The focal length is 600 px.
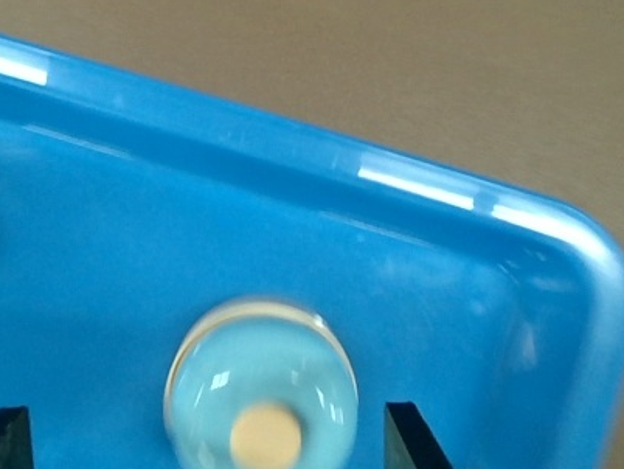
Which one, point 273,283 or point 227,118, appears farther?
point 273,283

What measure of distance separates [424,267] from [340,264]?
0.098 feet

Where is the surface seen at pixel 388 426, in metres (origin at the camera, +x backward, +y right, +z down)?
(-0.147, 0.018, 0.045)

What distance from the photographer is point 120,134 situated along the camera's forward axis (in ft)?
0.627

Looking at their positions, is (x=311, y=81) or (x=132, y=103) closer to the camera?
(x=132, y=103)

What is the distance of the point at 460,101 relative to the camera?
0.220 meters

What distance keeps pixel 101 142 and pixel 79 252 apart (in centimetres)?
4.0

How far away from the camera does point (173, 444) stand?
21.7 cm

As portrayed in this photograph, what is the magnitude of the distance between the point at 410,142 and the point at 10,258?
0.492ft

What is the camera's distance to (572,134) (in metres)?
0.225

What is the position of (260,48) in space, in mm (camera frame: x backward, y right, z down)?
(-211, -19, -67)

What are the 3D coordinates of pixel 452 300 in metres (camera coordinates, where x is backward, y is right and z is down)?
(-0.223, 0.049, 0.023)

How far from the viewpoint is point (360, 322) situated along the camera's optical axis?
8.68 inches

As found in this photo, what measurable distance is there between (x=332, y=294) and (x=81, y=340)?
92mm

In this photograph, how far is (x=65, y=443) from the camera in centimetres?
21.2

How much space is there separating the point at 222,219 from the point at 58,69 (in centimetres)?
7.5

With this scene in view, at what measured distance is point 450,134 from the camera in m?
0.221

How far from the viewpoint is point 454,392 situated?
22.5cm

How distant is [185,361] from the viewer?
19.7 centimetres

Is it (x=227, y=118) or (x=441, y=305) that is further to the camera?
(x=441, y=305)

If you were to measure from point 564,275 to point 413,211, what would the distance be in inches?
2.08

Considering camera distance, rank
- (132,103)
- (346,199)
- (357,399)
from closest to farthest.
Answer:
(132,103) < (346,199) < (357,399)

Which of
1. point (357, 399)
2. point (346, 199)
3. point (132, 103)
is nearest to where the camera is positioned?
point (132, 103)
